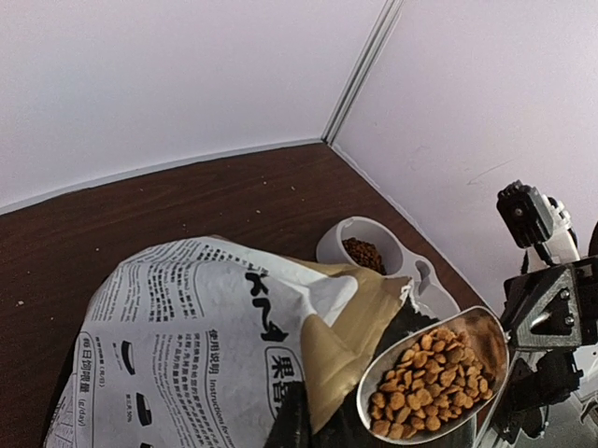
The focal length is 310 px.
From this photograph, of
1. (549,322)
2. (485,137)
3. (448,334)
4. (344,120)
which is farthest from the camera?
(344,120)

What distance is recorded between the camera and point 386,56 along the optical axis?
678 mm

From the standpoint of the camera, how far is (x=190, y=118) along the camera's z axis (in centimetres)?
53.4

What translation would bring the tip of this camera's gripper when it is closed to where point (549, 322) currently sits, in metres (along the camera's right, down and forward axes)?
(0.188, 0.016, 0.094)

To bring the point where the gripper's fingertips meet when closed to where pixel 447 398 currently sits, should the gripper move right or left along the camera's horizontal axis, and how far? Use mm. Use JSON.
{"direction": "right", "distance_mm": 72}

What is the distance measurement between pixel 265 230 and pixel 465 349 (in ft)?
1.366

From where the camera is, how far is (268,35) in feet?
1.652

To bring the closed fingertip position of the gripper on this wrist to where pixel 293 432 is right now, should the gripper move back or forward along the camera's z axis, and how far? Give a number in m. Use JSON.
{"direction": "back", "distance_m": 0.029}

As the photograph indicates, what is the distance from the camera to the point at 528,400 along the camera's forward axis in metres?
0.409

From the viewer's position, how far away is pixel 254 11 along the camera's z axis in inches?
17.53

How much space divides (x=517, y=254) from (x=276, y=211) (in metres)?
0.538

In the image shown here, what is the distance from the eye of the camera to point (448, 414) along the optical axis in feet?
0.432

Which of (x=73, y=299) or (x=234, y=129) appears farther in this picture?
(x=234, y=129)

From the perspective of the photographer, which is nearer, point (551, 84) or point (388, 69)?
point (551, 84)

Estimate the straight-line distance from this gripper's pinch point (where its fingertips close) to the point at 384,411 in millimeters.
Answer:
63

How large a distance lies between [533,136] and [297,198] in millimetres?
511

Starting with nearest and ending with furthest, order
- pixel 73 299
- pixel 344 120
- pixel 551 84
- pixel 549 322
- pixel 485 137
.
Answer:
pixel 549 322 < pixel 73 299 < pixel 551 84 < pixel 485 137 < pixel 344 120

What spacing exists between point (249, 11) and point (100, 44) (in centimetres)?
25.2

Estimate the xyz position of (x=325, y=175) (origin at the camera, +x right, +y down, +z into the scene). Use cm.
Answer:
(4.4, -13.6, 71.8)

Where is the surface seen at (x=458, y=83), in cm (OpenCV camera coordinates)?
(33.4, -33.0, 58.4)

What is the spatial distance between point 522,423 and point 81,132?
3.027 ft

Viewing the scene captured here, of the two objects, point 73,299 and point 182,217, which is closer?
point 73,299

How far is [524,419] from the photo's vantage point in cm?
42.4

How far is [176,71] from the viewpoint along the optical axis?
0.443m

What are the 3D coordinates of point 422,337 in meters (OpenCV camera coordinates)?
(0.062, 0.055, 0.153)

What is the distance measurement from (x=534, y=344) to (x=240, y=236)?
0.432 metres

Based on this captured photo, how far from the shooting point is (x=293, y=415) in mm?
71
